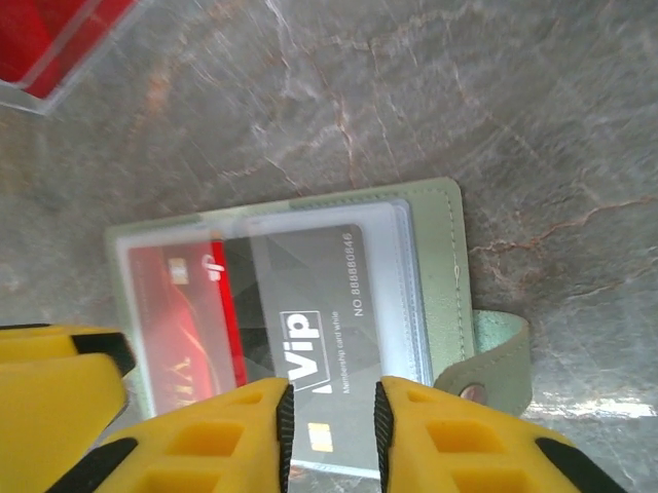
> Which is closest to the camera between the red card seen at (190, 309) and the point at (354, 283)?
point at (354, 283)
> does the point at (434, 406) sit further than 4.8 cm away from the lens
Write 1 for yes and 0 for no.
1
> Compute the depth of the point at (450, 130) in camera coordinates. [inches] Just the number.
4.7
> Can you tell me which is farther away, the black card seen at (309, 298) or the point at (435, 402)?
black card seen at (309, 298)
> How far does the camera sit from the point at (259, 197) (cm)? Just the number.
15.2
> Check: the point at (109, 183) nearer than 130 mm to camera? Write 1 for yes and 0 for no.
0
